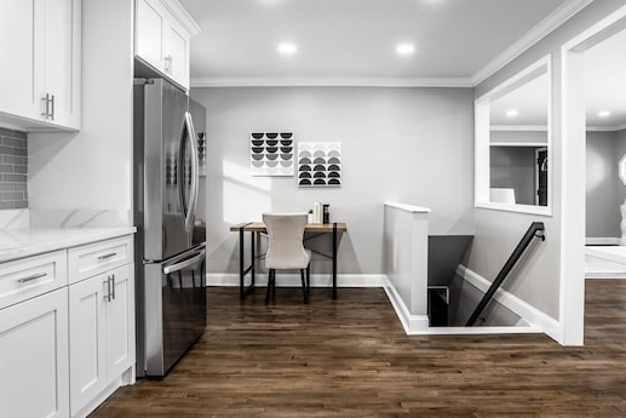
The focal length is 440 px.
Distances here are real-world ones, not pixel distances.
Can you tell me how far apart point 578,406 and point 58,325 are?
2.59 metres

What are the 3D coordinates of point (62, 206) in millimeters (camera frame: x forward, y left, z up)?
(2536, 1451, 15)

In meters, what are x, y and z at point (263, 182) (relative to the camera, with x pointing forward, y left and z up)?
(5.25, 0.59, 0.32)

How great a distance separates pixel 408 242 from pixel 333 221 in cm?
164

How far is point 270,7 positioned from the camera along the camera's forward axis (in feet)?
10.5

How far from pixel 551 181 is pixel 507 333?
1.27 metres

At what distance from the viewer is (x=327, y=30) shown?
3.63 meters

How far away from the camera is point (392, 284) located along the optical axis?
15.3ft

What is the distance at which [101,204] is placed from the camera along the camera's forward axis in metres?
2.53

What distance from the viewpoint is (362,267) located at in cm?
530

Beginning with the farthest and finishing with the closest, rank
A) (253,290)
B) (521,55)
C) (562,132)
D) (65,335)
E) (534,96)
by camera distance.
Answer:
1. (534,96)
2. (253,290)
3. (521,55)
4. (562,132)
5. (65,335)

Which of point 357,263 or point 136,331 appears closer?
point 136,331

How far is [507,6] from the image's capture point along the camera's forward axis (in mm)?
3168

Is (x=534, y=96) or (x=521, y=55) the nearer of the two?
(x=521, y=55)

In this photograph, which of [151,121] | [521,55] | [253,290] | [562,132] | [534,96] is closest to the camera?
[151,121]

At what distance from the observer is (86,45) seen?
8.30 ft

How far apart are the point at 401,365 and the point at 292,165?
2925mm

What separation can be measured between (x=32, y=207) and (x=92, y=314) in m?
0.86

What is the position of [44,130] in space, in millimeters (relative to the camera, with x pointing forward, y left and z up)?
(2494, 1536, 451)

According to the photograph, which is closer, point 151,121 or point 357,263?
point 151,121

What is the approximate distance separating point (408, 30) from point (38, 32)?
2.70m

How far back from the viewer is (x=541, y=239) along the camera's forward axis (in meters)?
3.62

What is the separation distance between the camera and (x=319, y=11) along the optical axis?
127 inches
